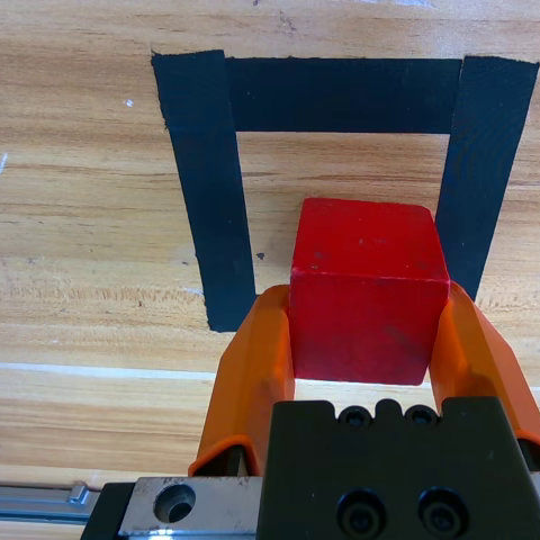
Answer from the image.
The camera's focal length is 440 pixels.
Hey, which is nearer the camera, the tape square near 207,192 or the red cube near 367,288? The red cube is nearer the lens.
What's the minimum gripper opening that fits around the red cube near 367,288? 4.1 centimetres or so.
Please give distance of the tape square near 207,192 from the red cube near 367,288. roughly 6.4 centimetres
